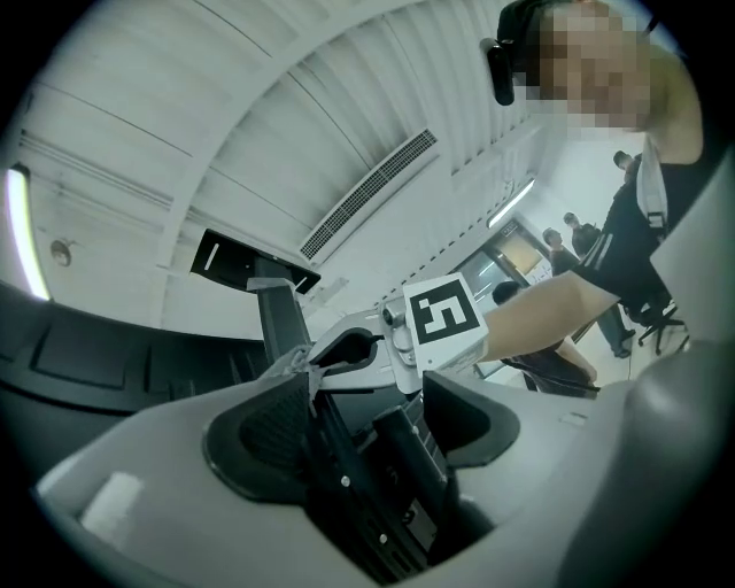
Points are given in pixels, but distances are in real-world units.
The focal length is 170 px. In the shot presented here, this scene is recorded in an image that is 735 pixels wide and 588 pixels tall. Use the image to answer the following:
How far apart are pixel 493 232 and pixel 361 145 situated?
342.4cm

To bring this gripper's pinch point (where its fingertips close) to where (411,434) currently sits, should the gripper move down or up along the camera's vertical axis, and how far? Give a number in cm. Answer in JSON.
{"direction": "down", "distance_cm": 14.9}

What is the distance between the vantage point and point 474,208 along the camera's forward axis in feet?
8.290

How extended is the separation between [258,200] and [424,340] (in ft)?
4.779

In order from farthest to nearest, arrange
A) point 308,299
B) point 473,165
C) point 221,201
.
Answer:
point 308,299
point 473,165
point 221,201

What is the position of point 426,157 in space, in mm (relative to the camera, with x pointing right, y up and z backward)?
(471, 1025, -1111)

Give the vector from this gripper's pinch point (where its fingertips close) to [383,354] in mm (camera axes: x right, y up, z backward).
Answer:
(10, -14, -65)

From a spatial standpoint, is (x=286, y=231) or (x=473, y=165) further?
(x=473, y=165)

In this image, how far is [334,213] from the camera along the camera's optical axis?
4.127 ft

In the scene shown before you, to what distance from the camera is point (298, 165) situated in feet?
3.399

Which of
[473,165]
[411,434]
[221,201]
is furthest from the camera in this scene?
[473,165]

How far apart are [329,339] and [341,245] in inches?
54.81

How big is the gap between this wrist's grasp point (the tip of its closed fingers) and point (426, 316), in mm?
69

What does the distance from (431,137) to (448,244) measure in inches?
97.36

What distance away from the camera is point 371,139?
109.6 cm

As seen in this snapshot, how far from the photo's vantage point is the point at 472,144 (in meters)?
1.438

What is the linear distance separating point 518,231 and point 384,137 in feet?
11.440

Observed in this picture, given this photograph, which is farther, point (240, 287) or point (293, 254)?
point (293, 254)

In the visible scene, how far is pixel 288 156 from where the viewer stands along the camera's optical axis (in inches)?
37.62

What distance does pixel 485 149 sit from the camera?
1.554 metres

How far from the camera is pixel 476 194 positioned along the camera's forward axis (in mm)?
2224

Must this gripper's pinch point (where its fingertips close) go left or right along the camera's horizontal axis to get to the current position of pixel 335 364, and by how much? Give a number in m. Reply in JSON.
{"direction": "left", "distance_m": 0.045}

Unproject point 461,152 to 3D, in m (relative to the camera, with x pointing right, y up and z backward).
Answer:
(1.061, 1.541, -1.486)

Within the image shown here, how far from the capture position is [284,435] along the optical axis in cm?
6.1

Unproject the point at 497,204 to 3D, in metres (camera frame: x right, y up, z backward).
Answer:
(2.613, 1.694, -2.748)

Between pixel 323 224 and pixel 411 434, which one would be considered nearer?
pixel 411 434
